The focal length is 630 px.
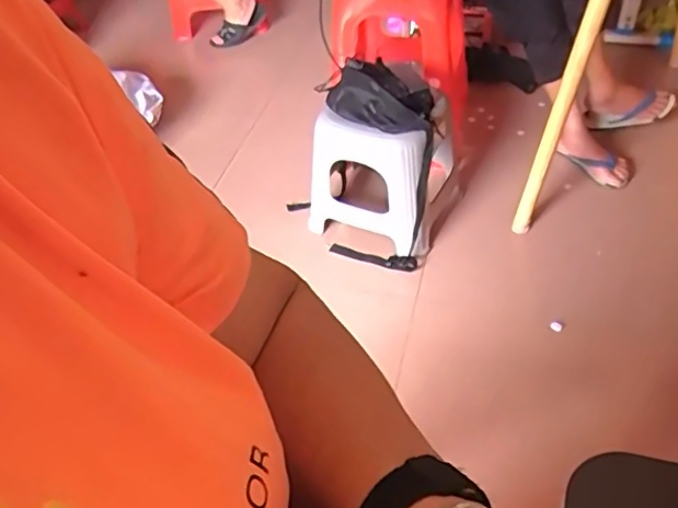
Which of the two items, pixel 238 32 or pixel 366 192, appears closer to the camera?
pixel 366 192

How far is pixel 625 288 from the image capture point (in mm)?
1571

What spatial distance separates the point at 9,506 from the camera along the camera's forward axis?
6.64 inches

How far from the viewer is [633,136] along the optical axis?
5.697 feet

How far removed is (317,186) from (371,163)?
0.183m

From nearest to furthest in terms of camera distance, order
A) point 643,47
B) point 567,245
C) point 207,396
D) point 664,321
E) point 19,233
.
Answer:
point 19,233, point 207,396, point 664,321, point 567,245, point 643,47

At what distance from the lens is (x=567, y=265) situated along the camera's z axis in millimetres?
1662

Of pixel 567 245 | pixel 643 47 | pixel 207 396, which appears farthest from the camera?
pixel 643 47

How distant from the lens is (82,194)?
8.22 inches

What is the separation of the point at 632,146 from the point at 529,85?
0.417m

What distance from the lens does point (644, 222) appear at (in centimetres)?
158.9

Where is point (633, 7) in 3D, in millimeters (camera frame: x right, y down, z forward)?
(1022, -856, 2141)

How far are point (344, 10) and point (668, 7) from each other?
132.4cm

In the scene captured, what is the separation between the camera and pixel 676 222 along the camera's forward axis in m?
1.564

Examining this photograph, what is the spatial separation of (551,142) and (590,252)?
37.0cm

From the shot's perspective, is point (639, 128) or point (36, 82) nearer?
point (36, 82)

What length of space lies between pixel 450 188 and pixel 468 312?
364 millimetres

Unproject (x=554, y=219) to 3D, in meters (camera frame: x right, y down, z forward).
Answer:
(0.581, -0.093, 1.672)

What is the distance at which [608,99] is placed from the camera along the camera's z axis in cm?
170.6

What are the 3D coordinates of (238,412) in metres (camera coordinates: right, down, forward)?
(-0.037, 0.059, 0.235)

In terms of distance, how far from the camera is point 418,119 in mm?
1290

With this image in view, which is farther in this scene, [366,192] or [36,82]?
[366,192]

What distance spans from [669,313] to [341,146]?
2.938 ft
